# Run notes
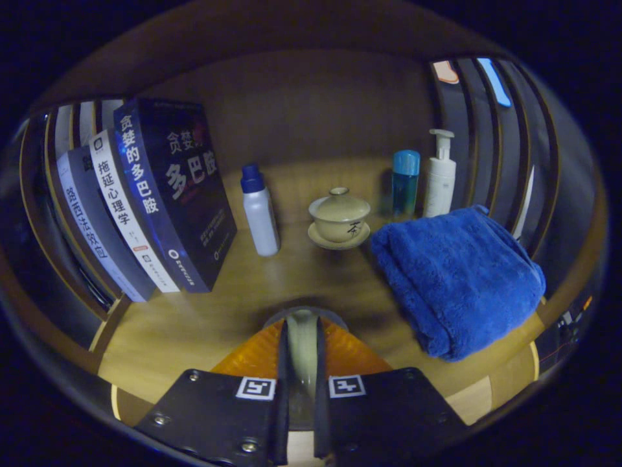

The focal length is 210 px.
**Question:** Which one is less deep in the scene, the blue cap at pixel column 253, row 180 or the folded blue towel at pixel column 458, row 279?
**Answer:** folded blue towel

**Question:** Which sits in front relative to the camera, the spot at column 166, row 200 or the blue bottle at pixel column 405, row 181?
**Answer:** spot at column 166, row 200

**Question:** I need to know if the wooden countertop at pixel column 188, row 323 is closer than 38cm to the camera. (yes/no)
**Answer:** Yes

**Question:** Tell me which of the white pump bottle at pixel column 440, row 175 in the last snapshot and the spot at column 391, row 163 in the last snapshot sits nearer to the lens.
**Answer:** white pump bottle at pixel column 440, row 175 in the last snapshot

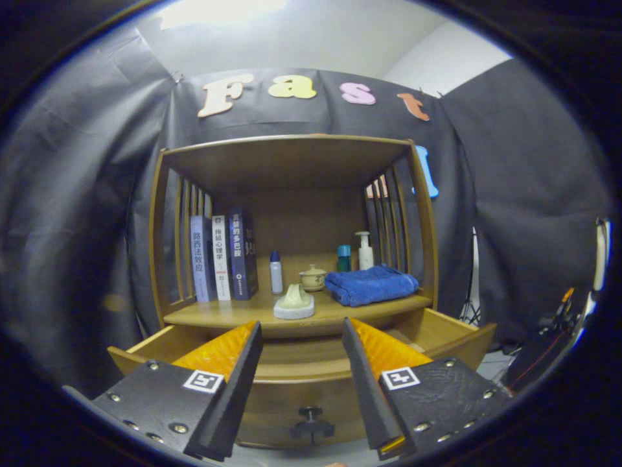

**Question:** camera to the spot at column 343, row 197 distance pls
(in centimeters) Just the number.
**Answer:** 74.8

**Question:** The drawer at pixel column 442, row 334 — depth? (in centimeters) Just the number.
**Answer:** 28.4

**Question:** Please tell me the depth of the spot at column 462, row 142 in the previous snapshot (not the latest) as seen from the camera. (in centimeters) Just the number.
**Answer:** 24.1

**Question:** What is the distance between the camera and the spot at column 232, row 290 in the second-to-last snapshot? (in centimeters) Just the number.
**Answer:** 24.0

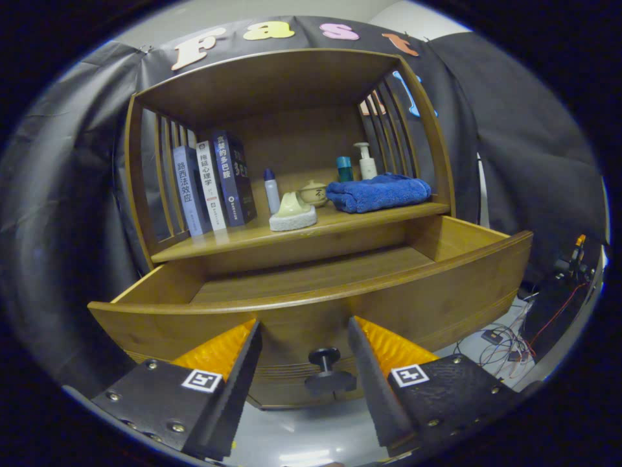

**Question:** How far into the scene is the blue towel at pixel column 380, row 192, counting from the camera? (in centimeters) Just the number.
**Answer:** 35.1

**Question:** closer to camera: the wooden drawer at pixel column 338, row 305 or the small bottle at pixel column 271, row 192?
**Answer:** wooden drawer

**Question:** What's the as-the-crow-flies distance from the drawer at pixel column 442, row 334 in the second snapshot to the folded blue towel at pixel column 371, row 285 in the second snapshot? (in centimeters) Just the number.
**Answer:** 18.7

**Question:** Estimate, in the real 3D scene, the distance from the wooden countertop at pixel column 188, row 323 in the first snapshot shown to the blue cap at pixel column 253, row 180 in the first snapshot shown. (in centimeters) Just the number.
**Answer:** 20.8

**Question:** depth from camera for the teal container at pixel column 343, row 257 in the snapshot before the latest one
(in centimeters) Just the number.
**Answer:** 63.1

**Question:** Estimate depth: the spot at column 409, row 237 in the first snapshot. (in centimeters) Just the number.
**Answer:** 20.2

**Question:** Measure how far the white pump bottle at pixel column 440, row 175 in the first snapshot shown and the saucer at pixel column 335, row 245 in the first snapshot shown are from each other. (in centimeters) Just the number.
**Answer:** 20.4

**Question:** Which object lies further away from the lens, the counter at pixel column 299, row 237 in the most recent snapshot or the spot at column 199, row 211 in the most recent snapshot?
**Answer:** spot at column 199, row 211 in the most recent snapshot

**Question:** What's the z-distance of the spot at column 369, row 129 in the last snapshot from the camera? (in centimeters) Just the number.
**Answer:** 58.0

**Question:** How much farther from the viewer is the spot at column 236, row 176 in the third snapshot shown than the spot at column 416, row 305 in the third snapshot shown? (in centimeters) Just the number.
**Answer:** 32.9

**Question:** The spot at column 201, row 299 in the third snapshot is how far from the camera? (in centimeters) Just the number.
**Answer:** 35.7

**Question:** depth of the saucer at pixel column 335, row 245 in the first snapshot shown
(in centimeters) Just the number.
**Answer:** 28.3

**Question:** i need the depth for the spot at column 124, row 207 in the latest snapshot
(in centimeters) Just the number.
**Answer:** 52.4

